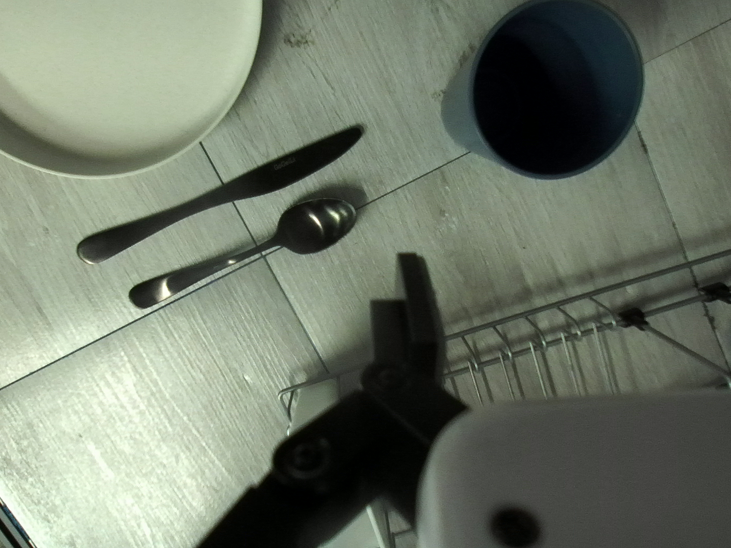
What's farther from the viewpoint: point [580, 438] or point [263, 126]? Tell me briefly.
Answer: Point [263, 126].
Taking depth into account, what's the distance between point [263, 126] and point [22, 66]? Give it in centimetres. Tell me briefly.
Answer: Around 18.1 cm.
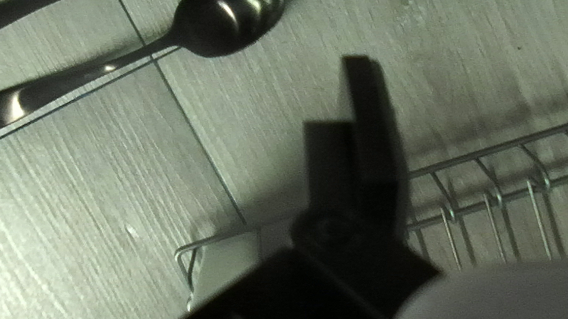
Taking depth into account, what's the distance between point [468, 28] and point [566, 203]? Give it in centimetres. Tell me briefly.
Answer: Around 12.5 cm.
